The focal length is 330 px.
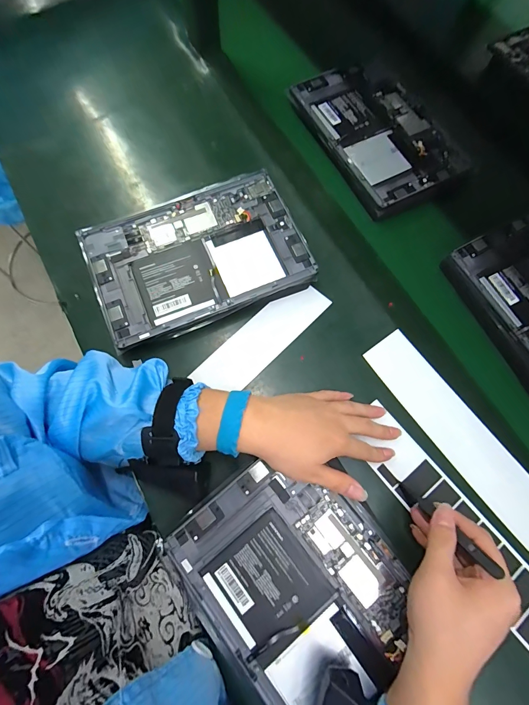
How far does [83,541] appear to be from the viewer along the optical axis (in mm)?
226

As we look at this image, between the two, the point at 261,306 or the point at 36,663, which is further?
the point at 261,306

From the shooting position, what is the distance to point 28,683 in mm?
161

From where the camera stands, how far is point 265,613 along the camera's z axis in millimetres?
305

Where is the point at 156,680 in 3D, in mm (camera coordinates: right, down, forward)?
(-71, 215, 218)

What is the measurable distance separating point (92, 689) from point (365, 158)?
1.969ft

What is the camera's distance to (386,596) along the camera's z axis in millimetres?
310

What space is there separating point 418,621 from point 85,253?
507mm

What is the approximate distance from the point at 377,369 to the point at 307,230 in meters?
0.21

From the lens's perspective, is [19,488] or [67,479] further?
[67,479]

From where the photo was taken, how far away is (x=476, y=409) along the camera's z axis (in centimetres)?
38.7

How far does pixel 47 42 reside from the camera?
57.9cm

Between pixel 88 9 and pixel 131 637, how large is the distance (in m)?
0.95

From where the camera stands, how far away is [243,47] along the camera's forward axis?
56.0cm

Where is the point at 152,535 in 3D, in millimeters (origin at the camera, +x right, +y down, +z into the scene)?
(-104, 169, 307)

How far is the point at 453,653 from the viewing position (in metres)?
0.24

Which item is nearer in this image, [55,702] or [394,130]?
[55,702]

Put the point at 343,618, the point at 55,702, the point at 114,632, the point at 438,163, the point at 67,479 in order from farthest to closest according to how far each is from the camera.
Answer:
the point at 438,163 → the point at 343,618 → the point at 67,479 → the point at 114,632 → the point at 55,702

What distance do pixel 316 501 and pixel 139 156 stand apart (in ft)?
1.75

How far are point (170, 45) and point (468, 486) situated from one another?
30.90 inches

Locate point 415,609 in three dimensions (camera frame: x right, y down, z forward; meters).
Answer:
(0.121, 0.206, 0.266)

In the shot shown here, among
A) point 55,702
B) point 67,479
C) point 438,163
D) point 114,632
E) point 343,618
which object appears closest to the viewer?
point 55,702

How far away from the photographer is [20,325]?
1189 mm
